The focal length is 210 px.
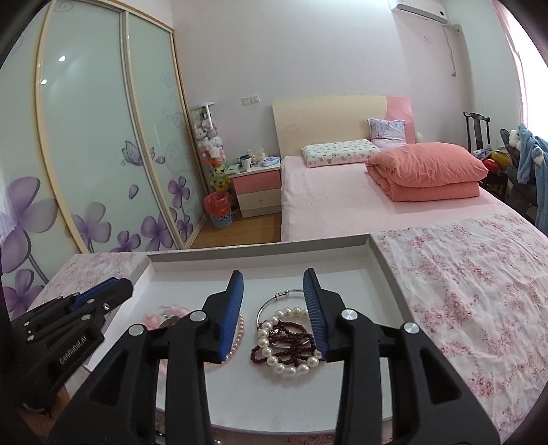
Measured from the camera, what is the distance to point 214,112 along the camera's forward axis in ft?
6.217

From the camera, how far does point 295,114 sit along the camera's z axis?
1844 millimetres

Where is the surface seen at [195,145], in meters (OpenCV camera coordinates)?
(-0.843, -0.825, 2.067)

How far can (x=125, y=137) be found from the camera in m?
1.078

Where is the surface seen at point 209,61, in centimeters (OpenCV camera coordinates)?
(-65.9, -166.1, 164.2)

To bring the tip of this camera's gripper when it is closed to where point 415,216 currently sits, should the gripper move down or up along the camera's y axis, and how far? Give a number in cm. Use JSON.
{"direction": "up", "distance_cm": 6.1}

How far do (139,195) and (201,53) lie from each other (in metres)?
1.636

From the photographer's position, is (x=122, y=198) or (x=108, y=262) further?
(x=122, y=198)

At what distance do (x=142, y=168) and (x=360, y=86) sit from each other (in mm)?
2127

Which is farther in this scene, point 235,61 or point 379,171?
point 235,61

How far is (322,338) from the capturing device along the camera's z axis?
72mm

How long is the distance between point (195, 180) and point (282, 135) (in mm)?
996

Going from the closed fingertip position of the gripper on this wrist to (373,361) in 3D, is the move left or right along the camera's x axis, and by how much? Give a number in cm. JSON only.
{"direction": "right", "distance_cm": 3.2}

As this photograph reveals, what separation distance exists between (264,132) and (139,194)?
1.346 meters

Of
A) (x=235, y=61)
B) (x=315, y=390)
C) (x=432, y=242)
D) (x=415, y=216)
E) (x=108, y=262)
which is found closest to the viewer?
(x=315, y=390)

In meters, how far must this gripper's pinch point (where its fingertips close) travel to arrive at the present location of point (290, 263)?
0.137

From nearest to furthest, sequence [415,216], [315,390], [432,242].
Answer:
[315,390], [432,242], [415,216]

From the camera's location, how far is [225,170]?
2.026 m

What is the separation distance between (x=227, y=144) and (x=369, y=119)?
147.0 cm

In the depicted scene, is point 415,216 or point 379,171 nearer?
point 415,216

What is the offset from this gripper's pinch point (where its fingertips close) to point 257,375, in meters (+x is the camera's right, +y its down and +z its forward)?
(-0.015, 0.096, 0.018)

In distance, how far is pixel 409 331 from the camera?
0.210 feet

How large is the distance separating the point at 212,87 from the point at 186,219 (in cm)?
137.2

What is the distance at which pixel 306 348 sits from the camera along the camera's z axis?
15.8 centimetres

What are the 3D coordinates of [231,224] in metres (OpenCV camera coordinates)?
(-0.404, 0.022, 2.020)

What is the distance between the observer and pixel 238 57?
1.629m

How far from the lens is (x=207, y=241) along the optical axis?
1823mm
